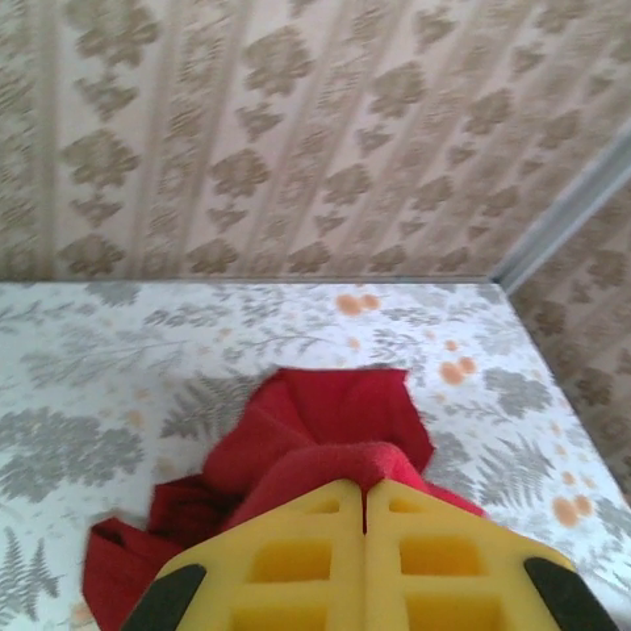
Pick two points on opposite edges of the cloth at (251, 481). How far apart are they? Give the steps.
Physical span ≈ 38.1 cm
Endpoints: (89, 534), (423, 427)
Span in pixels = √((423 - 89)² + (534 - 427)²) = 351 px
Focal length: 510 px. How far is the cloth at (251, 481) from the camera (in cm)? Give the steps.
Distance = focal length × physical span / span in pixels = 510 × 38.1 / 351 = 55.4 cm
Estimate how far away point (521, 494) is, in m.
0.671
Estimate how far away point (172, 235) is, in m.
0.606
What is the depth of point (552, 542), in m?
0.647
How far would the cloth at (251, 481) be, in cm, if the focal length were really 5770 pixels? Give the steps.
Distance = focal length × physical span / span in pixels = 5770 × 38.1 / 351 = 626.3 cm
